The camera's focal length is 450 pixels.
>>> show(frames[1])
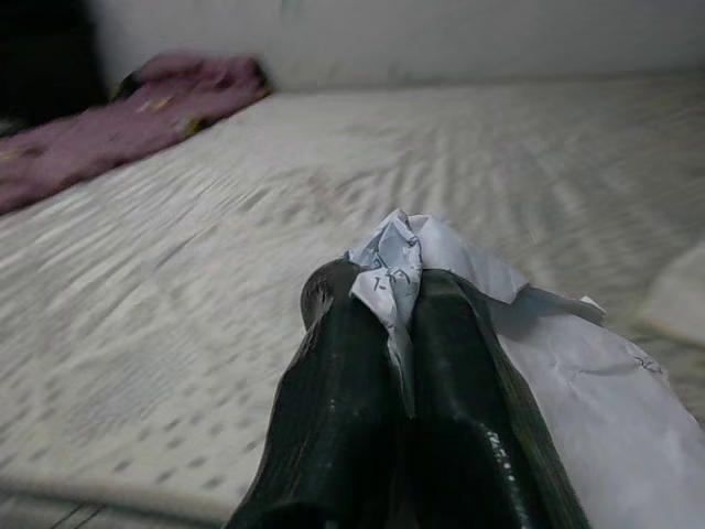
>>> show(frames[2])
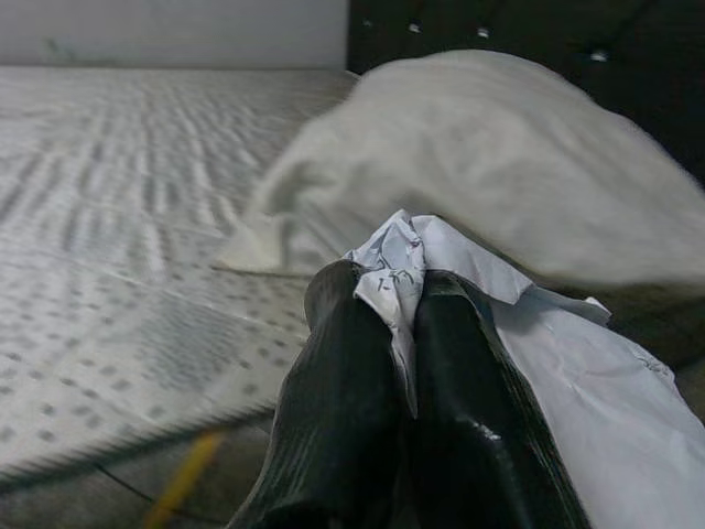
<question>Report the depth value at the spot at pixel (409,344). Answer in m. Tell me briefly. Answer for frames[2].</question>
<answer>Around 0.069 meters.</answer>
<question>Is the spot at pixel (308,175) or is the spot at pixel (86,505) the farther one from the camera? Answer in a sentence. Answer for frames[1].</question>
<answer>The spot at pixel (308,175) is further away.</answer>
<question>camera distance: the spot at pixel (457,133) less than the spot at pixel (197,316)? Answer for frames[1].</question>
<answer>no</answer>
